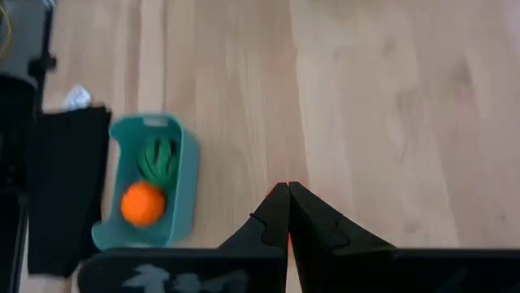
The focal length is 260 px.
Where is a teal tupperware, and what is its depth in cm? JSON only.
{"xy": [114, 233], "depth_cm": 30.5}
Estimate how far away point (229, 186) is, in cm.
32.4
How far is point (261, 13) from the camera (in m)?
0.360
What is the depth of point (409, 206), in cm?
27.2
